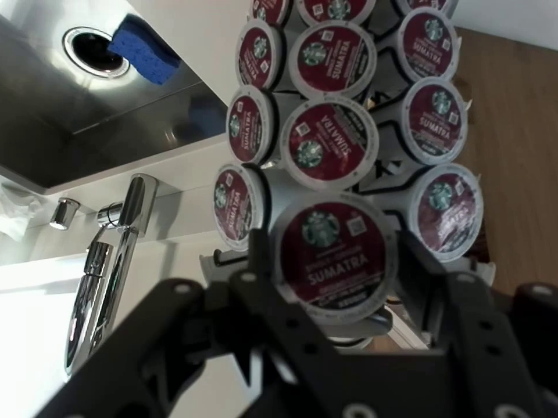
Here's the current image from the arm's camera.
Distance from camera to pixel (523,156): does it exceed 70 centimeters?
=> no
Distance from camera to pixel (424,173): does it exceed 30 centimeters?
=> no
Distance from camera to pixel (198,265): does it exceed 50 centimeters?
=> yes
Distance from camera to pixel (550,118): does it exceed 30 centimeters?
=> yes
